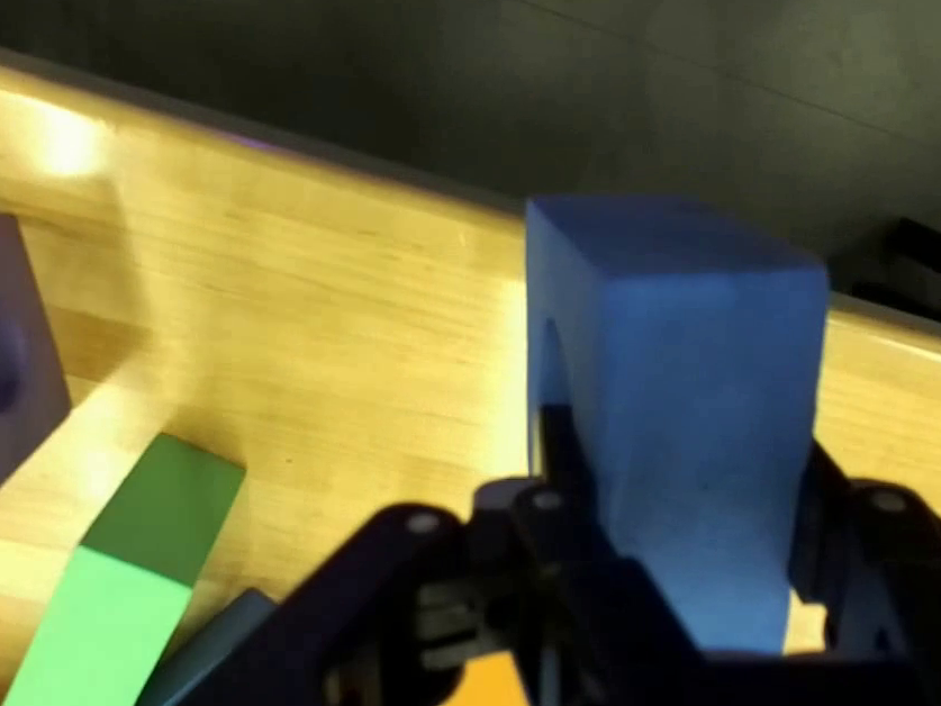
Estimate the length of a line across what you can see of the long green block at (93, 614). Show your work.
Real size ≈ 3.6 cm
Edges: (53, 596), (164, 647)
Apparent size = √((164 − 53)² + (647 − 596)²) = 122 px
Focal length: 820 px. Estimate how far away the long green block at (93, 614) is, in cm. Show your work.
Depth = focal length × real size ÷ apparent size = 820 × 3.6 ÷ 122 = 24.2 cm
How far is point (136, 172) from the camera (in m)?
0.28
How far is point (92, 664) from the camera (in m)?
0.26
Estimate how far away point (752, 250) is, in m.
0.14
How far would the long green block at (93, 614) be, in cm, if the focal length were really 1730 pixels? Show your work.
Depth = focal length × real size ÷ apparent size = 1730 × 3.6 ÷ 122 = 51.0 cm
